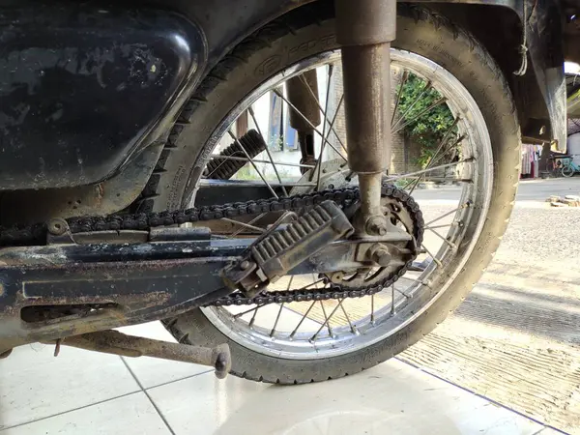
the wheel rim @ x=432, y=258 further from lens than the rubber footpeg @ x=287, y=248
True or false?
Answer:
True
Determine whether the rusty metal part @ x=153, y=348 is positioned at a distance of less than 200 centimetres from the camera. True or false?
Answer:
True
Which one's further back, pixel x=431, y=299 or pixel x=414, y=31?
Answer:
Pixel x=431, y=299
